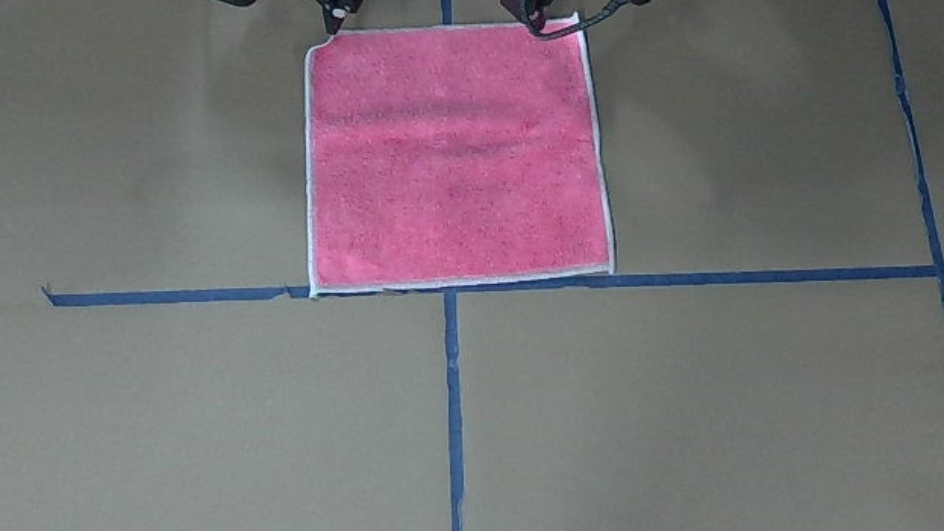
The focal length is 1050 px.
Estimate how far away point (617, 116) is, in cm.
89.6
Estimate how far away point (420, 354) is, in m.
0.813
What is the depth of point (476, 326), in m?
0.818
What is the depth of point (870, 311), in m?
0.843
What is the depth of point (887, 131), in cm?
91.2
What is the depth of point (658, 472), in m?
0.780
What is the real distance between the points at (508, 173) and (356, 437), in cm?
24.4
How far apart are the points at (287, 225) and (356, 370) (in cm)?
13.3
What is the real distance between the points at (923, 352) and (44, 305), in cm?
69.2
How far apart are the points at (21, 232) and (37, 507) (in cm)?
21.5
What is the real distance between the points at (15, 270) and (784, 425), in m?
0.611
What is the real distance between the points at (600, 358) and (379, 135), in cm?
26.0
